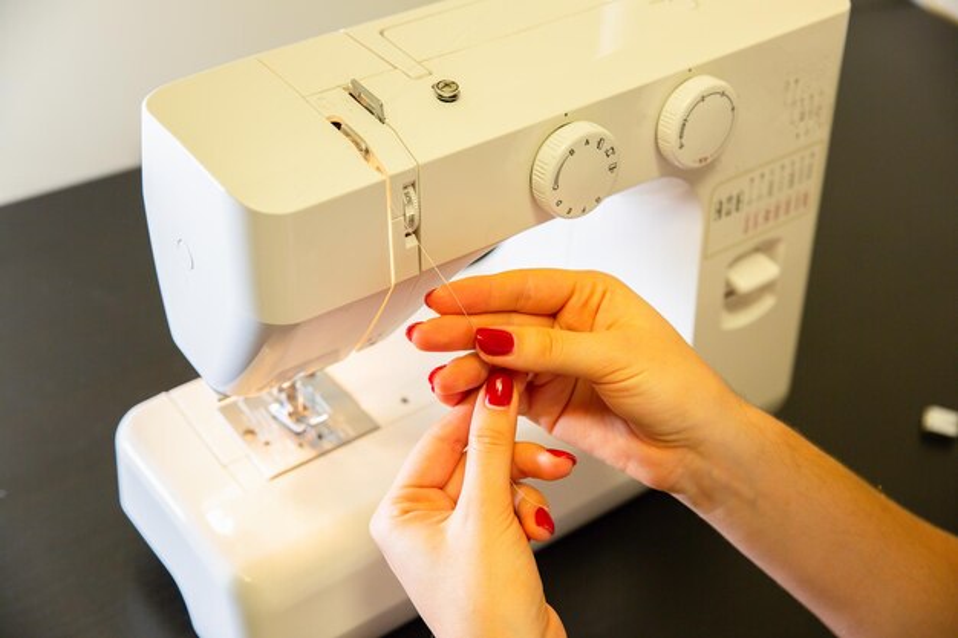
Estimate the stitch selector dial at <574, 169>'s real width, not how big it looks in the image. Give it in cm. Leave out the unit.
3.9
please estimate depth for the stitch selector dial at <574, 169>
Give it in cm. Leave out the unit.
78.9
